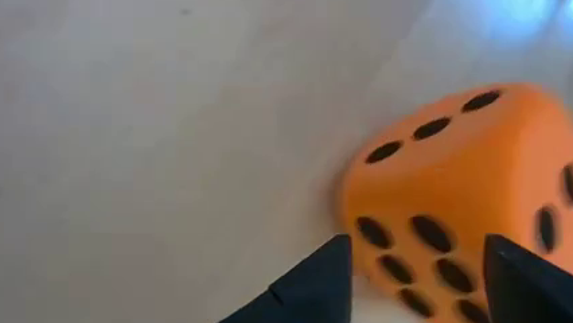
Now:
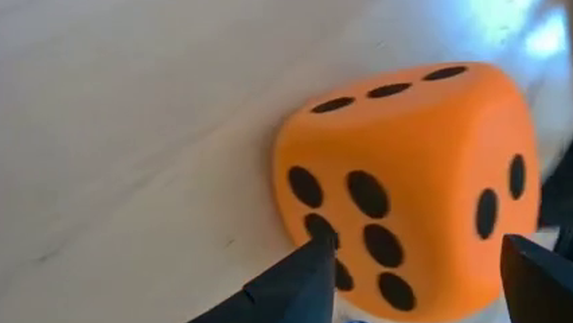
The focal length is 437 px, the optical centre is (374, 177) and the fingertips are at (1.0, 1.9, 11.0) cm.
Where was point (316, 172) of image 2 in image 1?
[381, 220]
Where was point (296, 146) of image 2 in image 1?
[358, 198]
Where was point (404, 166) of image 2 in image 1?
[462, 199]
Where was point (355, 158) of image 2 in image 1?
[413, 201]
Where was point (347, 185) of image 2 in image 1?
[412, 227]
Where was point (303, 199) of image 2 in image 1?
[374, 244]
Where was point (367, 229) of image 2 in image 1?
[438, 264]
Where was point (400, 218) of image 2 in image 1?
[466, 248]
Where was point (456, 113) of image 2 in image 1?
[499, 141]
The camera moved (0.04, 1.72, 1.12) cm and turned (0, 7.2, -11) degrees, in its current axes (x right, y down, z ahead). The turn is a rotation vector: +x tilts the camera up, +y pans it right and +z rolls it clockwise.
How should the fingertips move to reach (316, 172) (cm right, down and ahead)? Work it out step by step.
Match in image 1: (381, 220)
Lens distortion: small
With the camera's turn undone = (381, 220) rotated by (0, -7.2, 11) degrees = (318, 216)
Shift in y = 216 - 172 = 44 px
Pixels from centre = 216 - 177 = 39 px
Depth = (focal length · move down - pixels from centre · move ahead) / shift = (437 · 1.72 - 39 · 1.12) / 44 = (751.64 - 43.68) / 44 = 707.96 / 44 = 16.1 cm
Right of the camera = (x - centre x) · depth / focal length = (316 - 374) · 16.1 / 437 = -2.1 cm
Down from the camera = (y - centre y) · depth / focal length = (172 - 177) · 16.1 / 437 = -0.2 cm
Offset = (right, down, depth) - fingertips = (-2.1, -0.2, 16.1) - (1.0, 1.9, 11.0) = (-3.1, -2.1, 5.1) cm
If I closed now, would that point be between the fingertips? no
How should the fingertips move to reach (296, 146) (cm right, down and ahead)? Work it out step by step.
Match in image 1: (358, 198)
Lens distortion: small
With the camera's turn undone = (358, 198) rotated by (0, -7.2, 11) degrees = (299, 189)
Shift in y = 189 - 146 = 43 px
Pixels from centre = 189 - 177 = 12 px
Depth = (focal length · move down - pixels from centre · move ahead) / shift = (437 · 1.72 - 12 · 1.12) / 43 = (751.64 - 13.44) / 43 = 738.2 / 43 = 17.2 cm
Right of the camera = (x - centre x) · depth / focal length = (296 - 374) · 17.2 / 437 = -3.1 cm
Down from the camera = (y - centre y) · depth / focal length = (146 - 177) · 17.2 / 437 = -1.2 cm
Offset = (right, down, depth) - fingertips = (-3.1, -1.2, 17.2) - (1.0, 1.9, 11.0) = (-4.1, -3.1, 6.2) cm
If I closed now, would that point be between the fingertips? no
